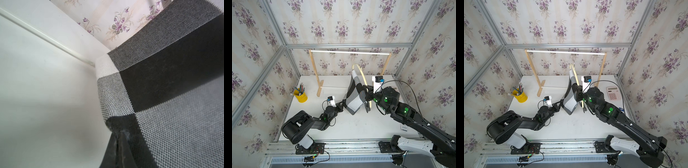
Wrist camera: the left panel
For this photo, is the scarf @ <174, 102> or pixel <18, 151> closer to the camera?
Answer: The scarf @ <174, 102>.
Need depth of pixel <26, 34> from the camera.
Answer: Approx. 21.1 centimeters.
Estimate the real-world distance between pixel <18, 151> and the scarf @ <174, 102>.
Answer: Approx. 18.8 centimeters.
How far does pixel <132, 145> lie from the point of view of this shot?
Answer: Approx. 8.1 centimeters.
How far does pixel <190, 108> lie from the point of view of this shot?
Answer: Approx. 8.6 centimeters.
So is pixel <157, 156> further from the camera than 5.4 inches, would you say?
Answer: Nope.
